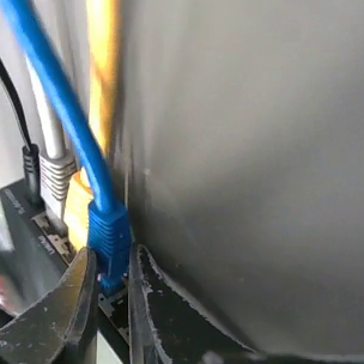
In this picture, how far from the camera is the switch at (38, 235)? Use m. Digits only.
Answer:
0.169
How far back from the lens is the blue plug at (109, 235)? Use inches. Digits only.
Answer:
5.2
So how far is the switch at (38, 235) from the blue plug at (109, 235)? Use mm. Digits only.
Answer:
49
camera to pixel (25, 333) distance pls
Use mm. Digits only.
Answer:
76
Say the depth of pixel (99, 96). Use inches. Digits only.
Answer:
4.7
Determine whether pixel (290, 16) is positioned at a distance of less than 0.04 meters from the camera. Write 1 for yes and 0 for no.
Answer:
0
